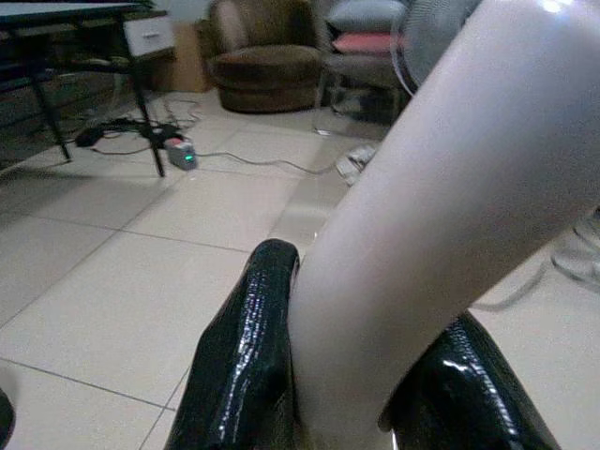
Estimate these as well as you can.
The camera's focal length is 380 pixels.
the point at [343, 389] camera depth	0.060 meters.
the point at [433, 19] camera depth	0.910 meters.
the point at [302, 314] camera depth	0.061 meters.
the point at [317, 299] camera depth	0.059 meters.
the point at [131, 385] camera depth	0.793 meters.
the point at [72, 274] camera depth	1.061 meters.
